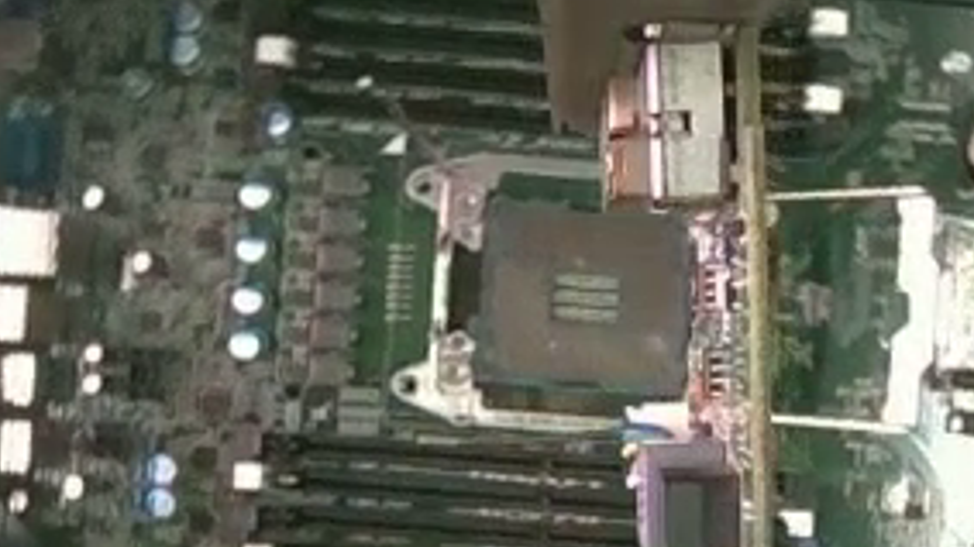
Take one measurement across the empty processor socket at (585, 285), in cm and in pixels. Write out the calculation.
True size ≈ 5.3 cm
Opposite edges: (574, 403), (593, 212)
Size in the image = √((593 - 574)² + (403 - 212)²) = 192 px
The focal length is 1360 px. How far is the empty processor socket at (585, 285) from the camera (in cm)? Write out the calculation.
Distance from the camera = focal length · true size / size in the image = 1360 · 5.3 / 192 = 37.5 cm
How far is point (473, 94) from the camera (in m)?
0.374
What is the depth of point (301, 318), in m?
0.377
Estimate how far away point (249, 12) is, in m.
0.372
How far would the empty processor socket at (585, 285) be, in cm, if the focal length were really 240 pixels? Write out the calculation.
Distance from the camera = focal length · true size / size in the image = 240 · 5.3 / 192 = 6.6 cm
